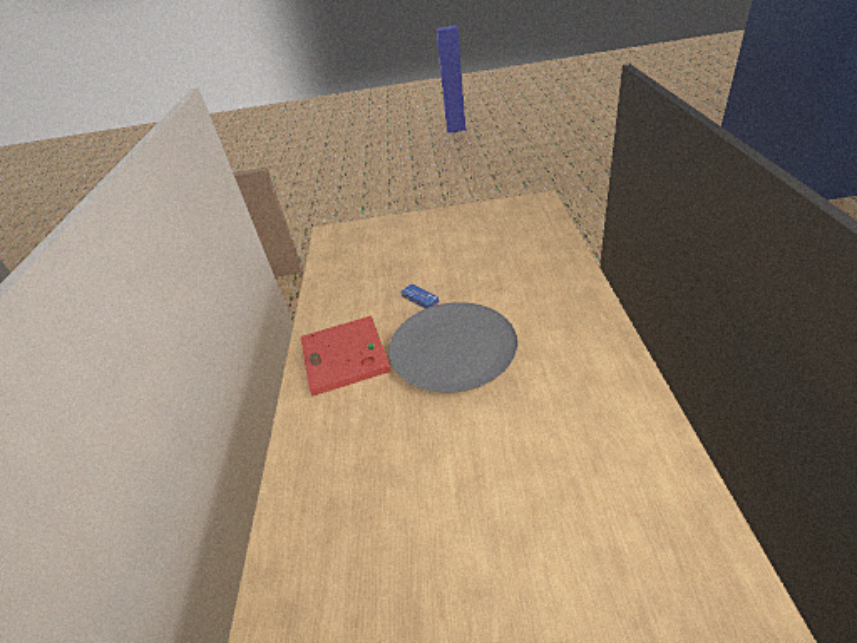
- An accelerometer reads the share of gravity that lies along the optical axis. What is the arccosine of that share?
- 50°
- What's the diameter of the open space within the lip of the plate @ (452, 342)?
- 10 in
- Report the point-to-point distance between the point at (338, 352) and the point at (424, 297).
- 9 in
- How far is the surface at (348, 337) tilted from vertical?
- 90°
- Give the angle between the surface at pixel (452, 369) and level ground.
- 0°
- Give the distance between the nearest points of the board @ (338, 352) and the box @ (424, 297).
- 4 in
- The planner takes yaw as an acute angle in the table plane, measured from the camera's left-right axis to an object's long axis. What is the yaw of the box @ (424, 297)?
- 44°
